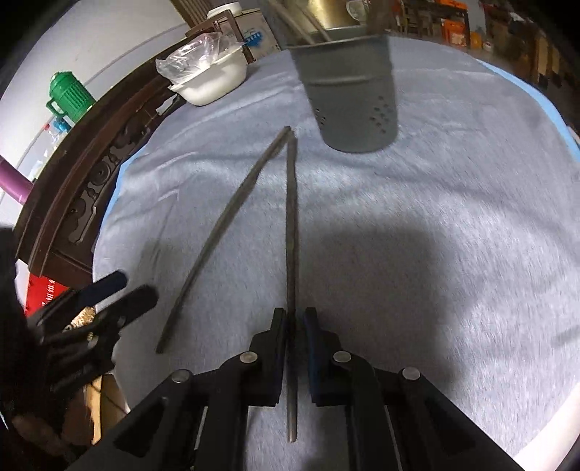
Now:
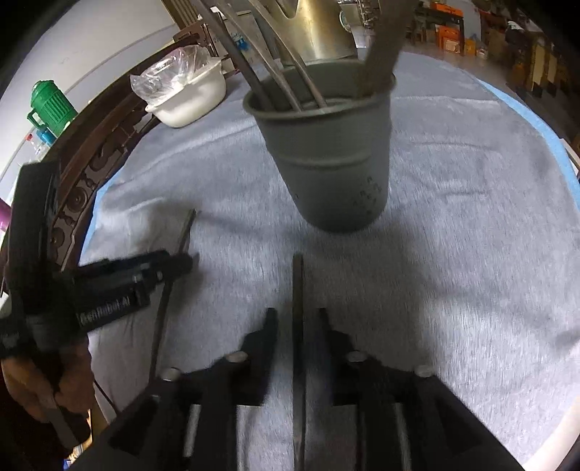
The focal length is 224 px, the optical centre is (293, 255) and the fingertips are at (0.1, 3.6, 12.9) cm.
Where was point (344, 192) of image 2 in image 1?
[363, 108]
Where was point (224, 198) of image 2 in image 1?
[255, 143]
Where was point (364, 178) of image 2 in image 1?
[376, 96]
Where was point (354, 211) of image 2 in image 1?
[372, 128]
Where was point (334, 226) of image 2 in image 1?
[356, 143]
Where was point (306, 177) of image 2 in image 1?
[330, 96]
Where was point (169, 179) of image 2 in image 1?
[197, 141]
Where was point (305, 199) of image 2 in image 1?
[330, 118]
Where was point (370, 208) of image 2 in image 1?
[384, 127]
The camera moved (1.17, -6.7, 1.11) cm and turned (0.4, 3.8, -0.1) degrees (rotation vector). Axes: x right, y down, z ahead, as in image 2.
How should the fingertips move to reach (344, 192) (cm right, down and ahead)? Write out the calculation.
Same point in image 1: (363, 108)
Lens distortion: too large to triangulate
Depth by eye ≈ 11.7 cm
Right of the camera ≈ 2.8 cm
Down from the camera ≈ -3.4 cm
From the fingertips = (right, down, depth) - fingertips = (2.8, -3.4, 11.7) - (0.1, 3.6, 12.9) = (2.7, -7.0, -1.2) cm
Between the fingers? no
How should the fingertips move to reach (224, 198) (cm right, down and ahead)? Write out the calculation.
Same point in image 1: (255, 143)
Lens distortion: too large to triangulate
Depth by eye ≈ 21.0 cm
Right of the camera ≈ -6.9 cm
Down from the camera ≈ -5.8 cm
From the fingertips = (right, down, depth) - fingertips = (-6.9, -5.8, 21.0) - (0.1, 3.6, 12.9) = (-7.0, -9.4, 8.1) cm
Between the fingers? no
